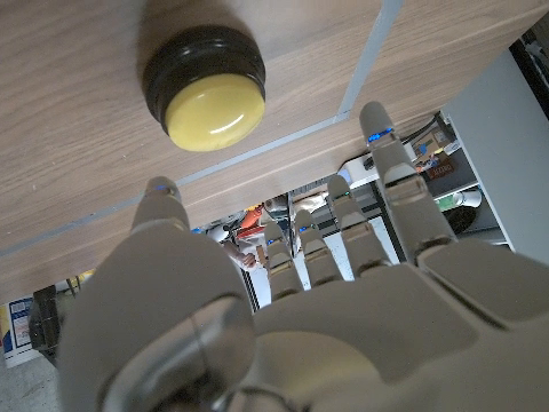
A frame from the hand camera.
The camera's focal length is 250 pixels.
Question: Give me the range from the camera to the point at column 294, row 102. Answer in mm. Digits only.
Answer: 259

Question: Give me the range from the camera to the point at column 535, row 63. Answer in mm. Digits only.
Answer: 1343

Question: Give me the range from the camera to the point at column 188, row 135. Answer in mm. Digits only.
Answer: 177

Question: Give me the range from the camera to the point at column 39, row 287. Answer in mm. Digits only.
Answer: 525

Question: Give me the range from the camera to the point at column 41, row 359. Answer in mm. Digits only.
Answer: 1039

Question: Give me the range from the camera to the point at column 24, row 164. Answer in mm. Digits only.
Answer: 187

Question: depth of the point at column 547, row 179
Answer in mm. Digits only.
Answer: 1306

